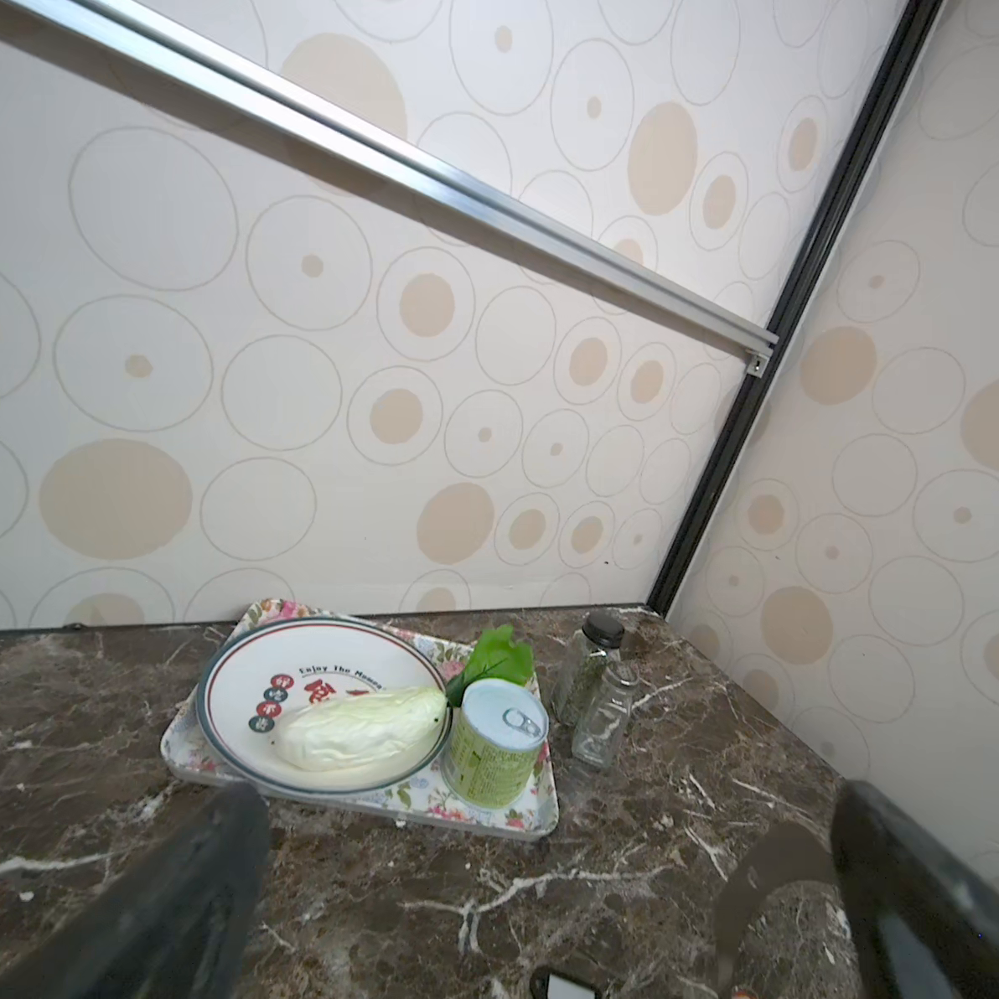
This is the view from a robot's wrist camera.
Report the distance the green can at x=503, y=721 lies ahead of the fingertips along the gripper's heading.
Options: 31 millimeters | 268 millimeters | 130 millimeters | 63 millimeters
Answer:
268 millimeters
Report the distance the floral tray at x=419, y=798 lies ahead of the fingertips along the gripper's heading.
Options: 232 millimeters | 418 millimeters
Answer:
232 millimeters
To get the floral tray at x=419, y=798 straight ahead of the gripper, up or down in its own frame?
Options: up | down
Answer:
down
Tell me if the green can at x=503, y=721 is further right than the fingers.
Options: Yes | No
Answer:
No
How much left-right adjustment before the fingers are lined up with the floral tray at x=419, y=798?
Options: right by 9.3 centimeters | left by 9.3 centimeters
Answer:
left by 9.3 centimeters
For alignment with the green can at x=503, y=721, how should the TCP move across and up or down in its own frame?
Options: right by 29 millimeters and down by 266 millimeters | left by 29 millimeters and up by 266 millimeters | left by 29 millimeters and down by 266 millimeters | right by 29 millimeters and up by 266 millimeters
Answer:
left by 29 millimeters and down by 266 millimeters
